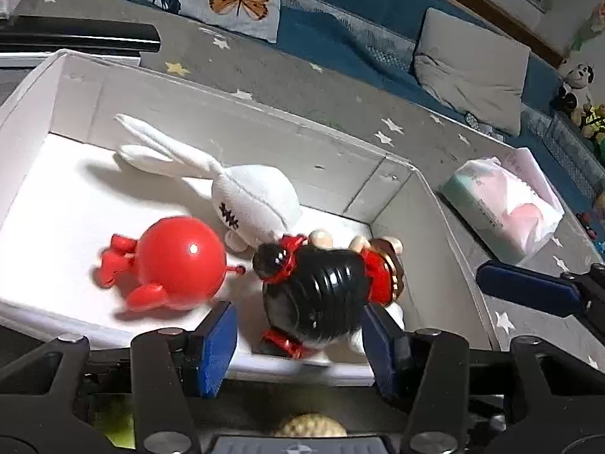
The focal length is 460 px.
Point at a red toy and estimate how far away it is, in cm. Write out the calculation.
Location: (176, 262)
Endpoints: (153, 224), (181, 309)
Apparent size = sqrt((181 - 153)^2 + (309 - 224)^2) = 89 px
Actual size: about 4.5 cm
Depth = focal length * actual size / apparent size = 460 * 4.5 / 89 = 23.3 cm
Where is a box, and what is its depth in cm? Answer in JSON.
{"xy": [23, 221], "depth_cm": 23.2}
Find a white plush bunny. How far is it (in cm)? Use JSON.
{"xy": [255, 199], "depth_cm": 27.3}
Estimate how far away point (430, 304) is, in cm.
29.9
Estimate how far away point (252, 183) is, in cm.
27.7
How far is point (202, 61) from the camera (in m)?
0.472
